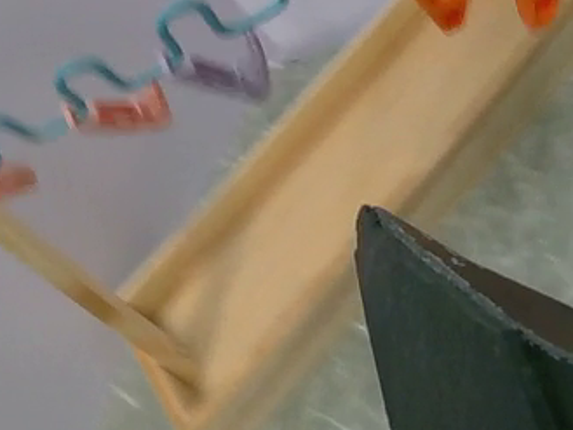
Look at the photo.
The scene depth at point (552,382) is 7.5 centimetres.
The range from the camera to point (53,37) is 73.0 centimetres.
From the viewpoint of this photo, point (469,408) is 9.6 centimetres away.
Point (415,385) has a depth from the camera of 11.8 centimetres.
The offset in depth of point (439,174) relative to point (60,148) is -14.5 centimetres.
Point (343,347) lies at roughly 58.1 centimetres from the camera.
